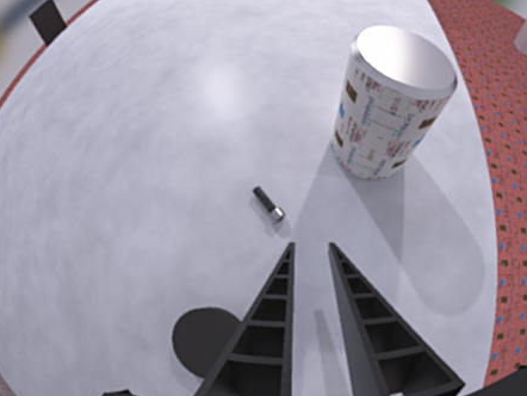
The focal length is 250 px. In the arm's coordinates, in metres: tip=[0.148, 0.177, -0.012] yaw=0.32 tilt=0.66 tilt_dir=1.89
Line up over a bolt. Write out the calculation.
Bolt: pixel (268, 205)
Going straight down, the gripper lands at: (308, 255)
Offset right in the image ≈ -0.032 m
Offset up in the image ≈ 0.038 m
Image right, in the arm's axes = (cos(yaw), sin(yaw)) = (cos(0.32), sin(0.32)) = (0.949, 0.315)
Image up, in the arm's axes = (-sin(yaw), cos(yaw)) = (-0.315, 0.949)
Move = offset right * image right + offset up * image up = -0.032 * (0.949, 0.315) + 0.038 * (-0.315, 0.949) = (-0.042, 0.026) m
New position = tip + move = (0.148, 0.177) + (-0.042, 0.026) = (0.106, 0.203) m
Distance to move = sqrt((-0.042)^2 + 0.026^2) = 0.049 m
Lined up already (within 0.02 m)? 0.049 >= 0.02, so no
